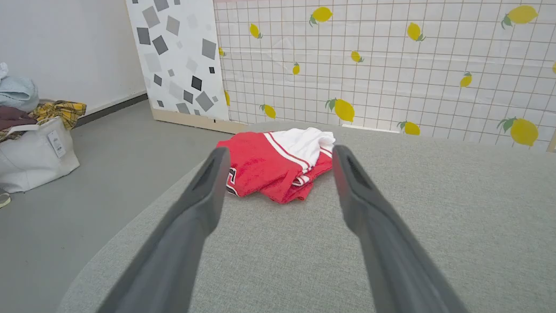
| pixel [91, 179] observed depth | 114 centimeters |
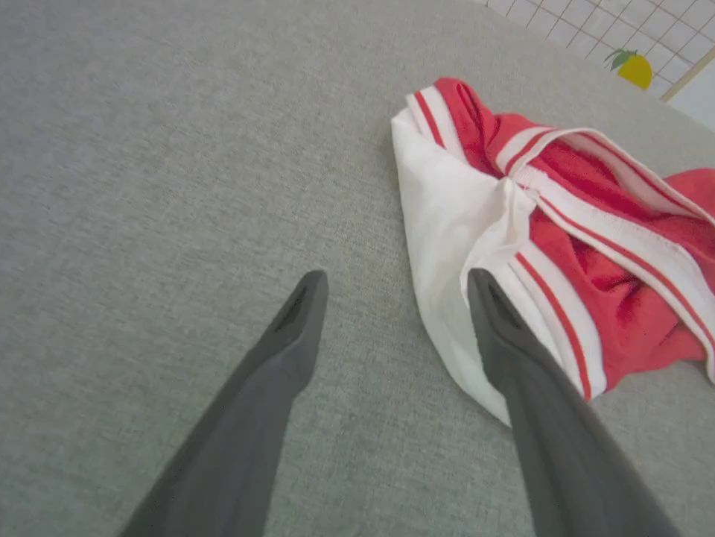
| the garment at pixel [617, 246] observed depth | 16 centimeters |
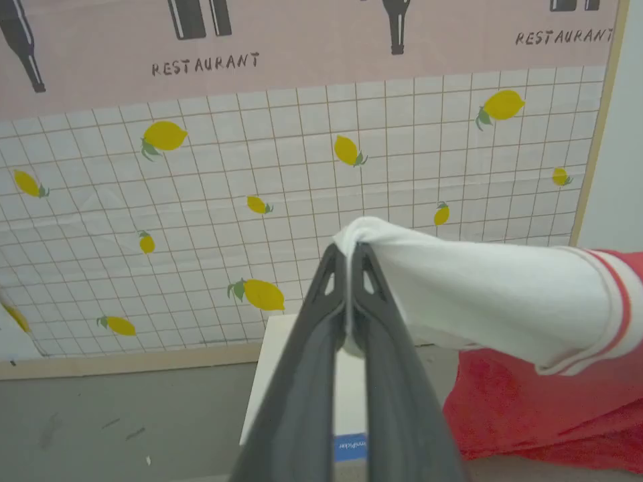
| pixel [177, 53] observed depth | 51 centimeters |
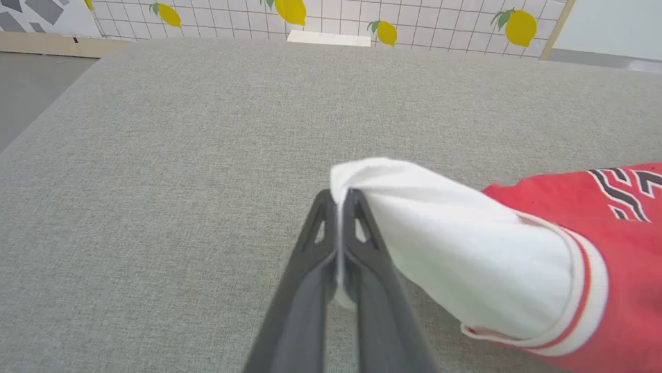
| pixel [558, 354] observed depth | 13 centimeters |
